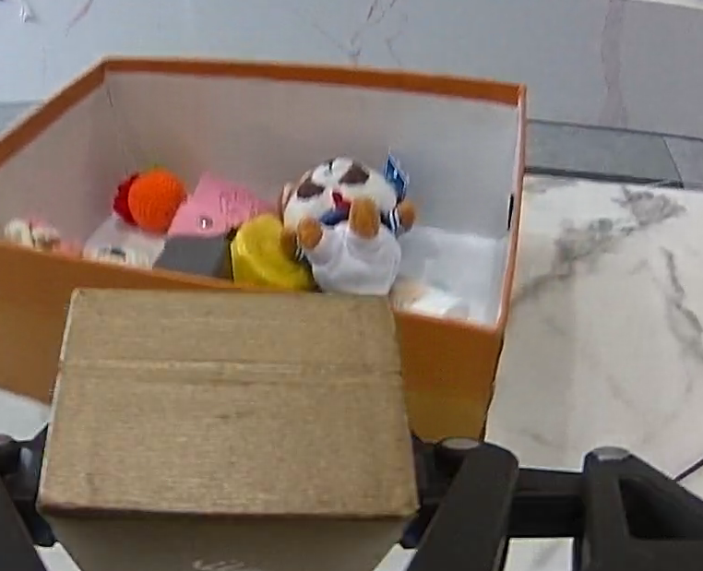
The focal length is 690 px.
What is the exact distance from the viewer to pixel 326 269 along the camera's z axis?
357 mm

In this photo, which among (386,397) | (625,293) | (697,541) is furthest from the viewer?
(625,293)

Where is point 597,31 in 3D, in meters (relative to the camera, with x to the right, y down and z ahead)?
(0.526, -0.508, 1.310)

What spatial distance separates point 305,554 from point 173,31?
1.54 m

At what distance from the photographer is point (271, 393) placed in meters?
0.10

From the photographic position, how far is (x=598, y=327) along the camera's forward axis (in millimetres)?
408

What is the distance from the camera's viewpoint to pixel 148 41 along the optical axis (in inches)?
58.27

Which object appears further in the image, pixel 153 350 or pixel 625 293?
pixel 625 293

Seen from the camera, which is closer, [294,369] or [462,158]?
[294,369]

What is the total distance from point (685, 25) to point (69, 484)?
4.921 ft

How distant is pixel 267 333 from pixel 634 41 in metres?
1.44

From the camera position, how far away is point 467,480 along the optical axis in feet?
0.30

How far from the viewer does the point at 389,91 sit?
417 millimetres

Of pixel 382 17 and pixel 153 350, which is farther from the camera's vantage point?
pixel 382 17

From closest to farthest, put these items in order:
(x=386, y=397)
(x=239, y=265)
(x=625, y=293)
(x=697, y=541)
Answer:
(x=697, y=541) → (x=386, y=397) → (x=239, y=265) → (x=625, y=293)

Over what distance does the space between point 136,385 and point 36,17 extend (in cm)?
169.1

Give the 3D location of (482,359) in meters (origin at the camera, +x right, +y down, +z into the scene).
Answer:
(0.048, 0.027, 0.248)

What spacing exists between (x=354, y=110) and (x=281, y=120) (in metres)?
0.05

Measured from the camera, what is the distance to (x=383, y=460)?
95 millimetres

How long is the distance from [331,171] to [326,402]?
31.7 centimetres

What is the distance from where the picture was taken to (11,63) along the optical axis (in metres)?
1.56

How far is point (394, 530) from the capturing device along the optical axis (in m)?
0.09

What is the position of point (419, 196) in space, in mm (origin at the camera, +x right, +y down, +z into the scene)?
(46, -59, 461)
